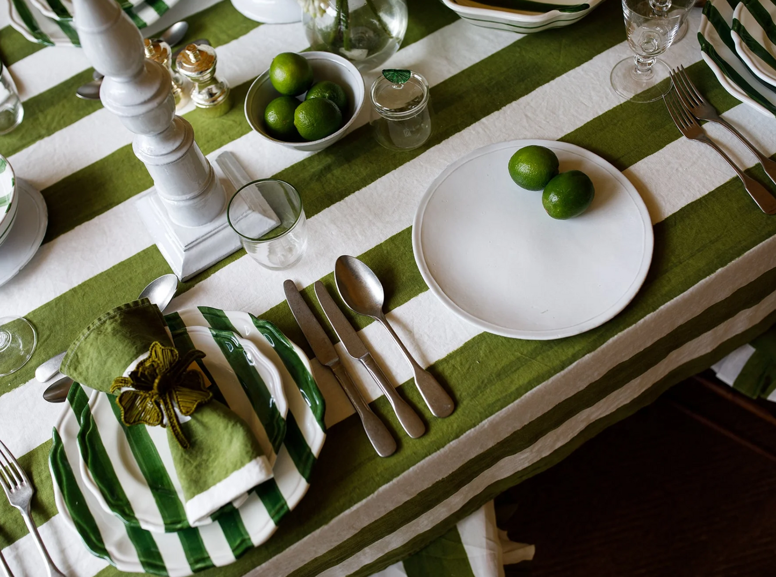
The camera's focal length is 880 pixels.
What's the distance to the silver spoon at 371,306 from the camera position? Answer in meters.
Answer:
about 0.954 m
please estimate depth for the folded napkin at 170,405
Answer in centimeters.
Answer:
about 84.8 cm
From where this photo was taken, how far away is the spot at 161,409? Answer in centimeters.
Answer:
about 84.6 cm
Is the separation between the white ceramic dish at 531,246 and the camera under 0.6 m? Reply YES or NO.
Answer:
NO
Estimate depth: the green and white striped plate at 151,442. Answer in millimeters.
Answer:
about 894 mm
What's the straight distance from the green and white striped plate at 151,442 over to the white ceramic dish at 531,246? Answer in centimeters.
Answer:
about 45.1 cm
